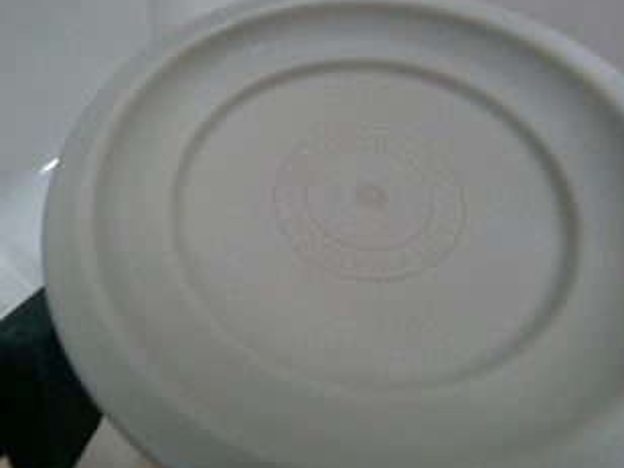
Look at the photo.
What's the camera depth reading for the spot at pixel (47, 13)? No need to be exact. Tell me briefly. Approximately 0.14 m.
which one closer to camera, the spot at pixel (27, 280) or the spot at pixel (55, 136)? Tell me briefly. Looks like the spot at pixel (27, 280).
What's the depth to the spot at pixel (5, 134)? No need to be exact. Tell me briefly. Roughly 0.15 m from the viewpoint.
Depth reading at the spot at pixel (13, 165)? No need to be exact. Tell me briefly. About 0.15 m.
